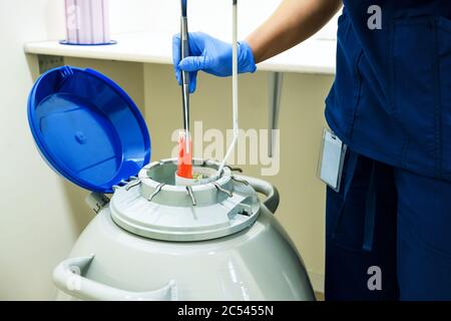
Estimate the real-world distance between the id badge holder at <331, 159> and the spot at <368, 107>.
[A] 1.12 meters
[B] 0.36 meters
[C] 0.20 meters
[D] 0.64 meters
[C]

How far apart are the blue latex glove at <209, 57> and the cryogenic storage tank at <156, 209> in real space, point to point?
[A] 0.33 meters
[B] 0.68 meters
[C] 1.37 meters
[A]

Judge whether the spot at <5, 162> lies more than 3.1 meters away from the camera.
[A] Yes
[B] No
[B]

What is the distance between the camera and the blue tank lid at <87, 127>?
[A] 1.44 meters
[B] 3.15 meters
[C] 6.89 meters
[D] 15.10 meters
[A]

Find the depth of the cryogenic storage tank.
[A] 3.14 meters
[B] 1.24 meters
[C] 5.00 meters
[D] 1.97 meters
[B]

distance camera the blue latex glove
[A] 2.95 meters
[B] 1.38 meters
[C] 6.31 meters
[B]

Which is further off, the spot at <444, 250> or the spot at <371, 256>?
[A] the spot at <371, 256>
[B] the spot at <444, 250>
[A]

